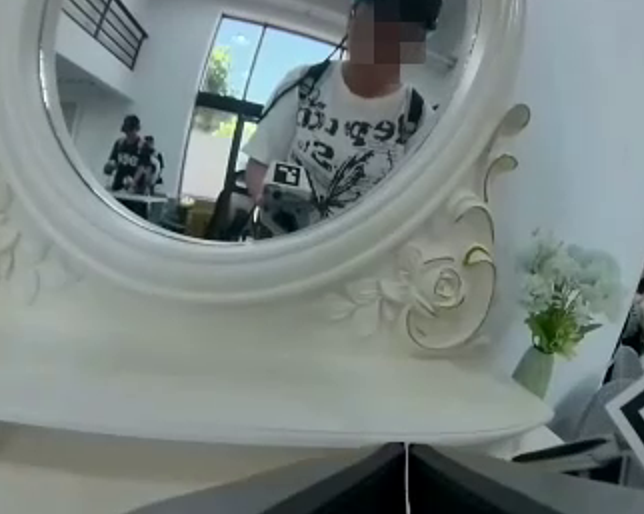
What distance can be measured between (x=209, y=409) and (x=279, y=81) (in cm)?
29.3

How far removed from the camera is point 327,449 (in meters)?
0.207

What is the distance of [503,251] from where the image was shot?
1.101ft

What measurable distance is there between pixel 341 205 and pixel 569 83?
1.288ft

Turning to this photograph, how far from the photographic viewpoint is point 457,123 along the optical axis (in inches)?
10.91

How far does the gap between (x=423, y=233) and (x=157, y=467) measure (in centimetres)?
34.4

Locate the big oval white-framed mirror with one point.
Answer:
(271, 49)

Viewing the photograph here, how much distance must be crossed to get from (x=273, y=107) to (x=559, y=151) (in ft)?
1.255

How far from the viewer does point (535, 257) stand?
30.0cm

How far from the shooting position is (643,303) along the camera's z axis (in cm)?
182.5

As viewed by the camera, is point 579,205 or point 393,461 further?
point 579,205

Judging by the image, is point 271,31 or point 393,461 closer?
point 393,461

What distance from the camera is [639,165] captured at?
403 mm

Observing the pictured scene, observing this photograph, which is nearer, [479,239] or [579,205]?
[479,239]

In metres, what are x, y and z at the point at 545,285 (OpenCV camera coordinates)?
(0.237, 0.025, 0.266)

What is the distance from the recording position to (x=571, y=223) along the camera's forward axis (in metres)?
0.378

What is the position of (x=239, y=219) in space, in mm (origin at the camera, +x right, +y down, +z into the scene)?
(-79, -36, 296)

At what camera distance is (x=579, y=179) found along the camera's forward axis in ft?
1.192
